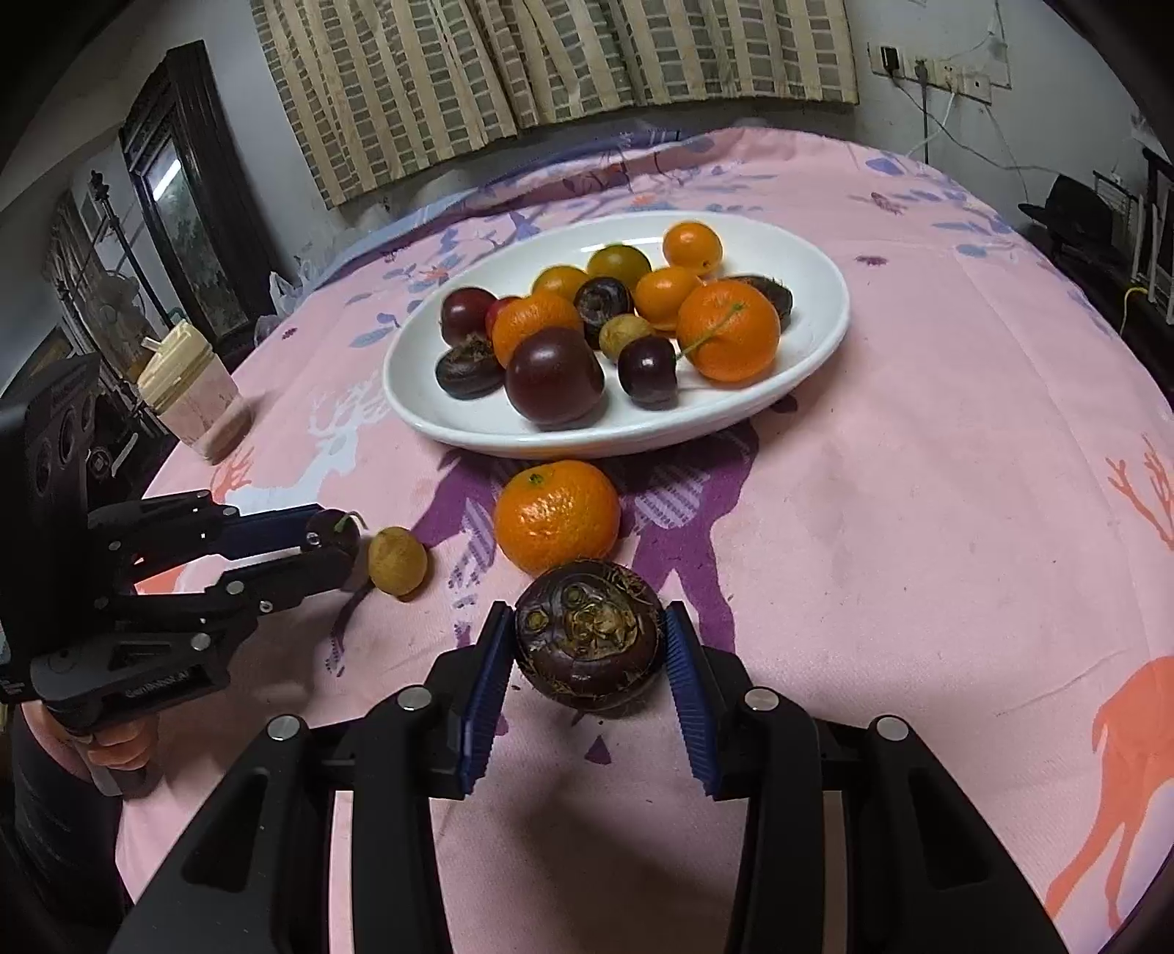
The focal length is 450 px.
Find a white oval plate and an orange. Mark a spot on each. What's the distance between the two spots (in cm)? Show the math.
White oval plate: pixel (813, 312), depth ≈ 19.4 cm
Orange: pixel (556, 514), depth ≈ 14.1 cm
Gap in the image plane ≈ 15.8 cm
Depth gap = 19.4 − 14.1 = 5.3 cm
Total distance = √(gap in the image plane² + depth gap²) = √(15.8² + 5.3²) = 16.7 cm
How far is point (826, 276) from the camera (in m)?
0.193
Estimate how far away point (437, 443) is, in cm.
21.8
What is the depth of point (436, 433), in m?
0.168
